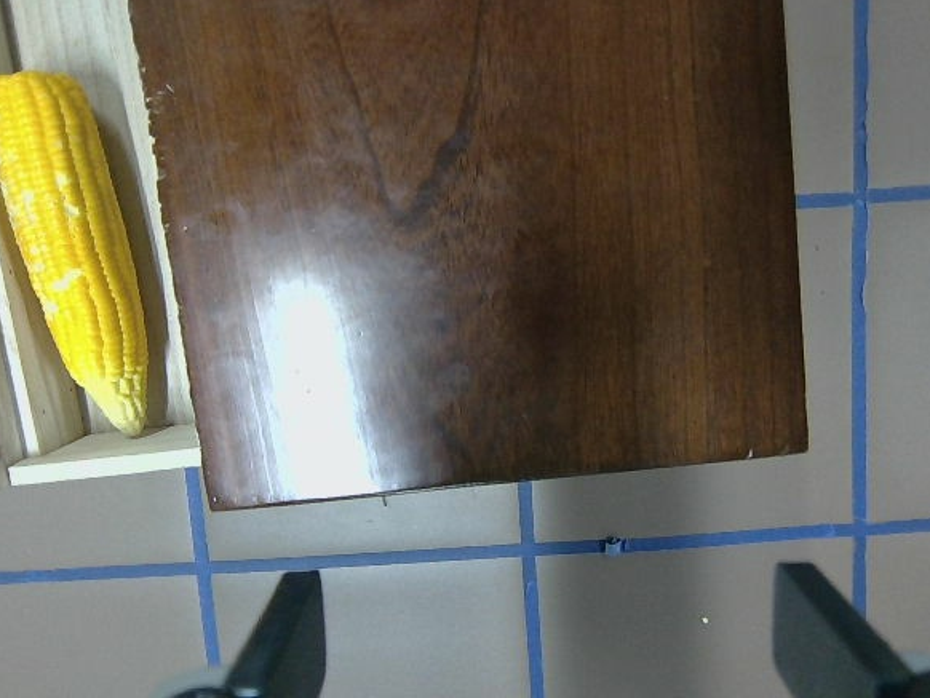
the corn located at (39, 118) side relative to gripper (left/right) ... left
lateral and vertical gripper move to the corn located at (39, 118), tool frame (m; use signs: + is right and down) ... -0.23, -0.13
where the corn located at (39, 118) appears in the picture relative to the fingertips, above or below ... above
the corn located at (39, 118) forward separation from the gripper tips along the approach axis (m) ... 0.21
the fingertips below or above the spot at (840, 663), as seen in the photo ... above
